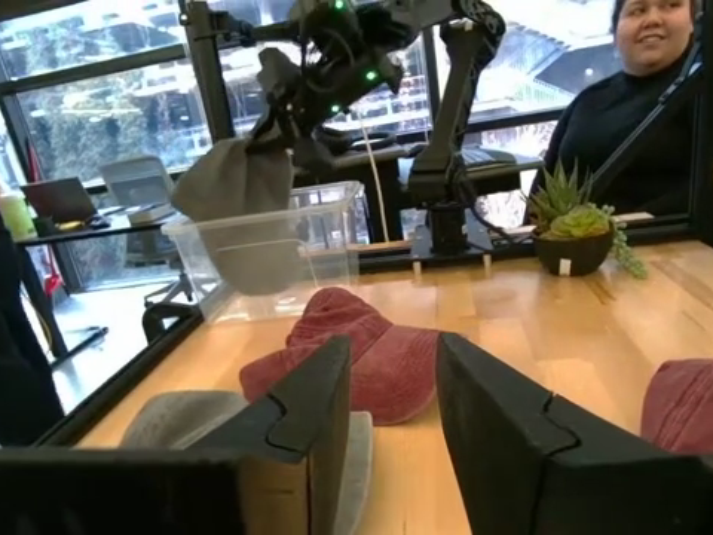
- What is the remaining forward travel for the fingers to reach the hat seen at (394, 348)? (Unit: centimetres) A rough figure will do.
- 29 centimetres
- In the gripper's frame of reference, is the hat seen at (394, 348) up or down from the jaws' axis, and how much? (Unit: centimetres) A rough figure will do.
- 16 centimetres down
